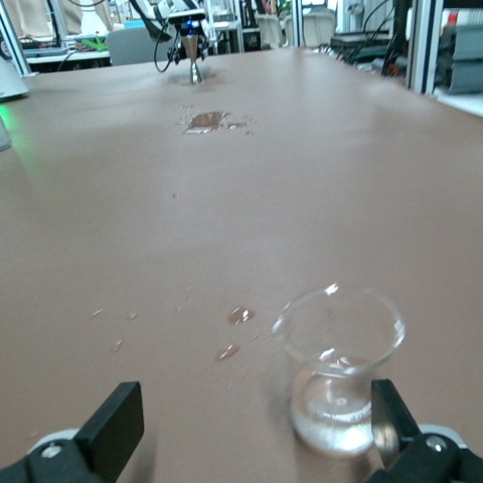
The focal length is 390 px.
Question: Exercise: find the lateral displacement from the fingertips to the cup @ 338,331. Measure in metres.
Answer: 0.045 m right

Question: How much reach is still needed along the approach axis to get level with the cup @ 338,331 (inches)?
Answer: Approximately 2.9 in

